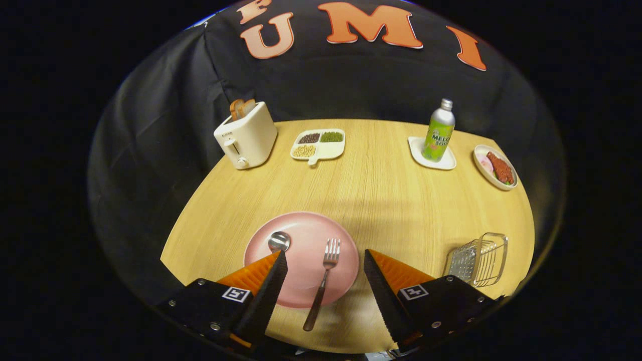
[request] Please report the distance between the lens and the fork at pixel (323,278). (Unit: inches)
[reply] Somewhere near 9.4 inches.
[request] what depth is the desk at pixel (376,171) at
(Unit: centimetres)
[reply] About 40.1 centimetres from the camera.
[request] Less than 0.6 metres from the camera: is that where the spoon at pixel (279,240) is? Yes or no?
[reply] yes
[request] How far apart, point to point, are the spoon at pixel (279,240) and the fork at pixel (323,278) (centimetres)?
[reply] It comes to 11.7 centimetres.
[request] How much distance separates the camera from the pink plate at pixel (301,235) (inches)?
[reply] 11.9 inches from the camera.
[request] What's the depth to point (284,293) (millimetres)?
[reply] It's roughly 221 millimetres from the lens.
